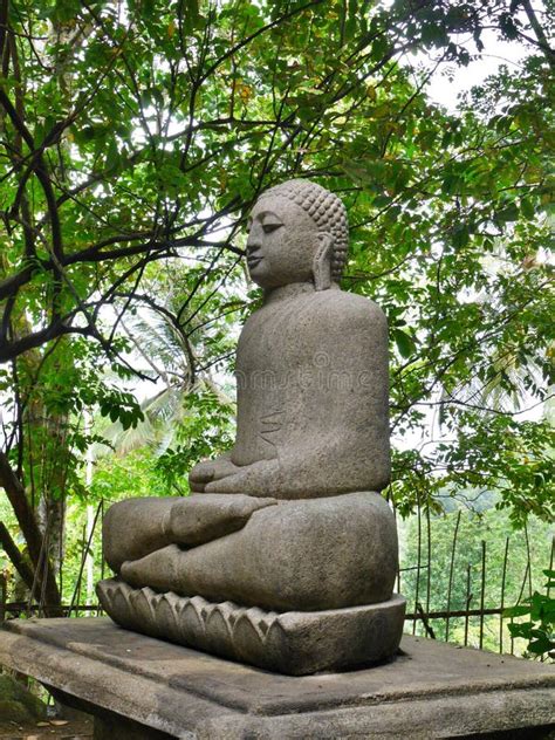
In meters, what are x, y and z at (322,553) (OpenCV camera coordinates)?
(0.16, 0.63, 3.38)

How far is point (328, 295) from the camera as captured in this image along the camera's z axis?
4078 millimetres

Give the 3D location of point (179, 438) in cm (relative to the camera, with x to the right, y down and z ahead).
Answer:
(-89, 63, 892)

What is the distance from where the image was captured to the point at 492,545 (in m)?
17.2

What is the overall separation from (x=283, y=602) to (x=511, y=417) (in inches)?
182

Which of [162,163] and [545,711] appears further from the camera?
[162,163]

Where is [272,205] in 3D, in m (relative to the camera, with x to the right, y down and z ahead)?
(-0.02, -0.71, 4.23)

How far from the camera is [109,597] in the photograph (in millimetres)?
4371

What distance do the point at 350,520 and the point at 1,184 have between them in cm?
478

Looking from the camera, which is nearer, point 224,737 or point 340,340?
point 224,737

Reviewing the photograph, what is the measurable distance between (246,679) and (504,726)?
2.84ft

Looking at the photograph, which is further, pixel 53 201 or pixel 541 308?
pixel 541 308

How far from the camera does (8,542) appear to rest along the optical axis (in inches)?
259

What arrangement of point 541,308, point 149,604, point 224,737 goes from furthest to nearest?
point 541,308, point 149,604, point 224,737

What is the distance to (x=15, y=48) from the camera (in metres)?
6.13

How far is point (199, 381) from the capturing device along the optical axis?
1215 centimetres

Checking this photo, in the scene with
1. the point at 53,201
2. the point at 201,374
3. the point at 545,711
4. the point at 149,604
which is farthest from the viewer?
the point at 201,374

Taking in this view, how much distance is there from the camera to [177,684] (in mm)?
3178

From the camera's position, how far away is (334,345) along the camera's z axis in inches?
154

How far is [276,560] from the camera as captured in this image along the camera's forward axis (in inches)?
131

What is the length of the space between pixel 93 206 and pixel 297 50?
174 centimetres

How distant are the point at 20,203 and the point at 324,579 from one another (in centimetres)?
342

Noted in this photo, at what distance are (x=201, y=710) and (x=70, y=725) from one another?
3559 mm
